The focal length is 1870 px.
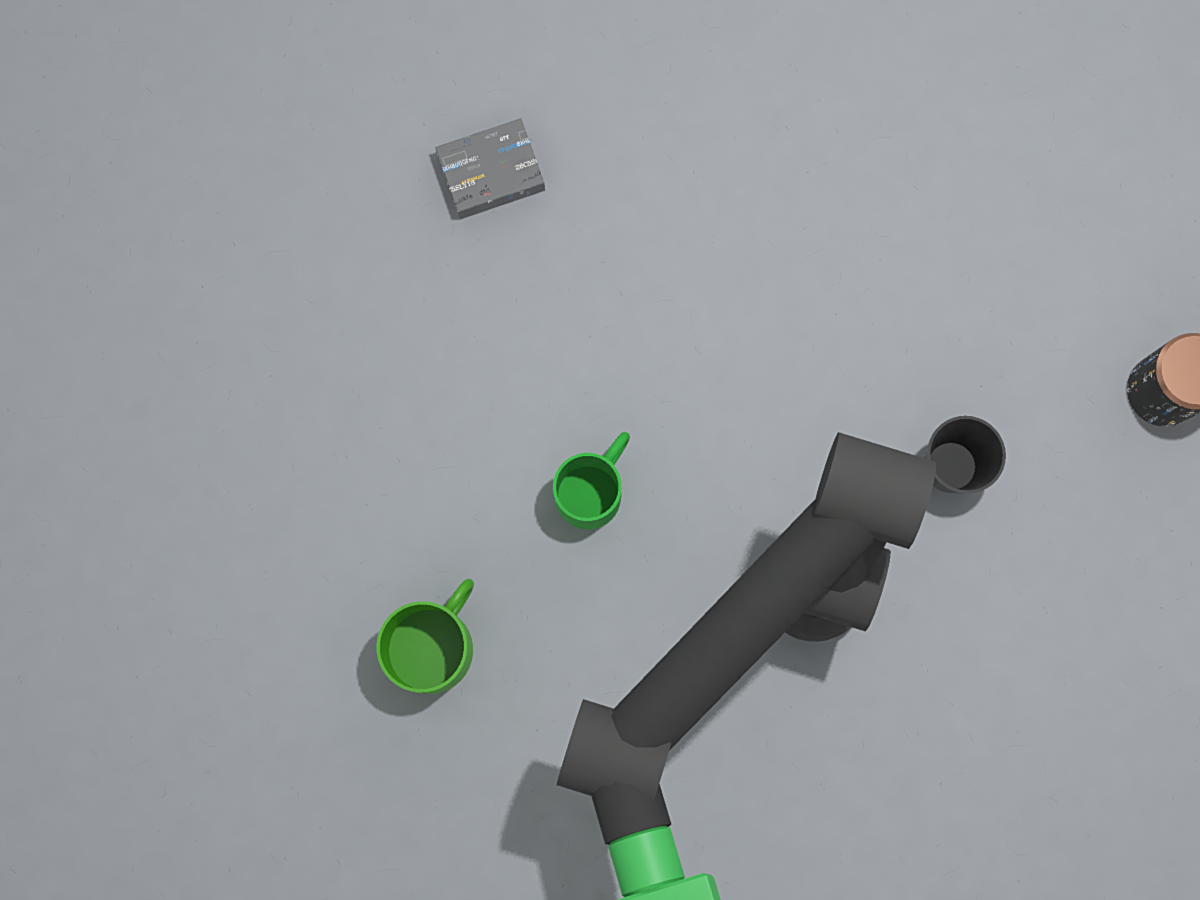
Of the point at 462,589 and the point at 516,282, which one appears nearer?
the point at 462,589

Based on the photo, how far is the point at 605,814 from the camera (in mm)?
1599

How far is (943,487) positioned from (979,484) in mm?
38

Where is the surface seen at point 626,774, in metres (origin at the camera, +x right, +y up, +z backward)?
(0.023, -0.277, -1.593)

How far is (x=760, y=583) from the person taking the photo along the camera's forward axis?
1567 millimetres

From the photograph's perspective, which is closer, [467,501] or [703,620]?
[703,620]

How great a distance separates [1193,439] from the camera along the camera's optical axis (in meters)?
1.872

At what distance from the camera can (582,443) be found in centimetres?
187.3

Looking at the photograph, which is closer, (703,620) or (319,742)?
(703,620)

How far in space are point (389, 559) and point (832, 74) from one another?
0.674m

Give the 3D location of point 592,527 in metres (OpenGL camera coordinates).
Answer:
(-0.007, -0.076, -1.843)

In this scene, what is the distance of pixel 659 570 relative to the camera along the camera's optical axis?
6.083 feet

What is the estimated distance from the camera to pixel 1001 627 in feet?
6.051

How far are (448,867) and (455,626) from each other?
0.233 metres

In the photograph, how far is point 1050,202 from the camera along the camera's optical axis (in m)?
1.909

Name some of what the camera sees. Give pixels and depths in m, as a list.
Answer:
- box (490, 168): 1.887 m
- mug (590, 487): 1.863 m

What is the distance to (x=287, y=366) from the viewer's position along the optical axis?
188.6 centimetres

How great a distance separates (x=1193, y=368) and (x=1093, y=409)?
0.428ft
